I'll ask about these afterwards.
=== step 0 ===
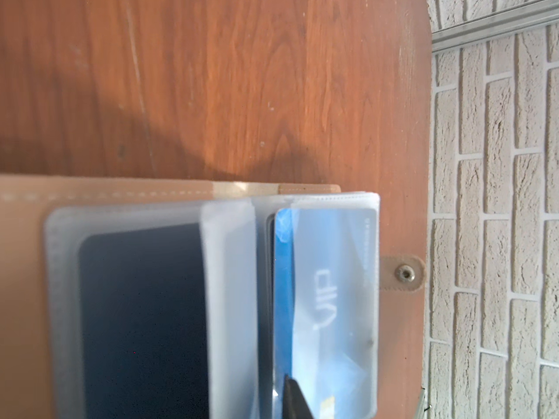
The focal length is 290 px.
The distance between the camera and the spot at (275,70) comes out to 12.9 cm.
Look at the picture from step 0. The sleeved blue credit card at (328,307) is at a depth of 11.6 cm.
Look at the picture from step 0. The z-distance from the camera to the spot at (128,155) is 7.1 cm.
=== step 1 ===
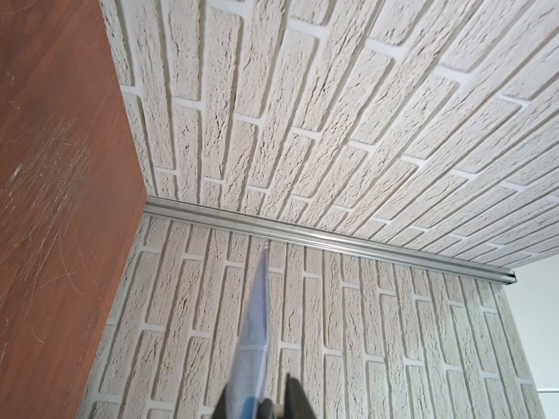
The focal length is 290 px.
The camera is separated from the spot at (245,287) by 63.5 cm.
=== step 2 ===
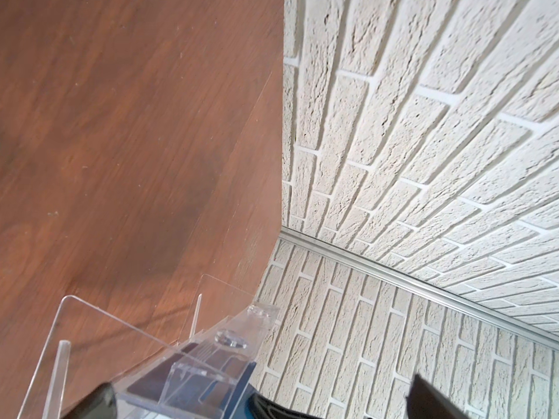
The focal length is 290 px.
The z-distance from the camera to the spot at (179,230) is 24.7 cm.
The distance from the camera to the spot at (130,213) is 17.8 cm.
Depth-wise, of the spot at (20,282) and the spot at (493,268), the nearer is the spot at (20,282).
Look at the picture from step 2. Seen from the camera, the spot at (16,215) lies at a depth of 11.2 cm.
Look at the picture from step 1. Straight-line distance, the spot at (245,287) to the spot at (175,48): 44.1 cm.
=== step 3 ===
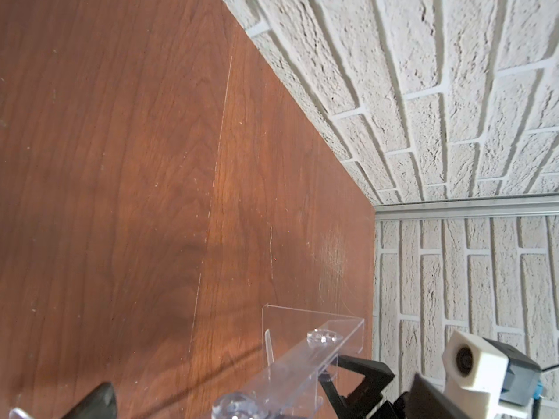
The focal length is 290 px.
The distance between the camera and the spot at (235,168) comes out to 26.3 cm.
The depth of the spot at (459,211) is 70.0 cm.
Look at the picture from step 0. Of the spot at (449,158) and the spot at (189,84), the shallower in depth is the spot at (189,84).
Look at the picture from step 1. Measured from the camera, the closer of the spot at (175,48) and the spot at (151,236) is the spot at (175,48).
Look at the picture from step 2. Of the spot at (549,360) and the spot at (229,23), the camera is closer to the spot at (229,23).
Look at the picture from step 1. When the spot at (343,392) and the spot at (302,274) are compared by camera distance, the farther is the spot at (302,274).
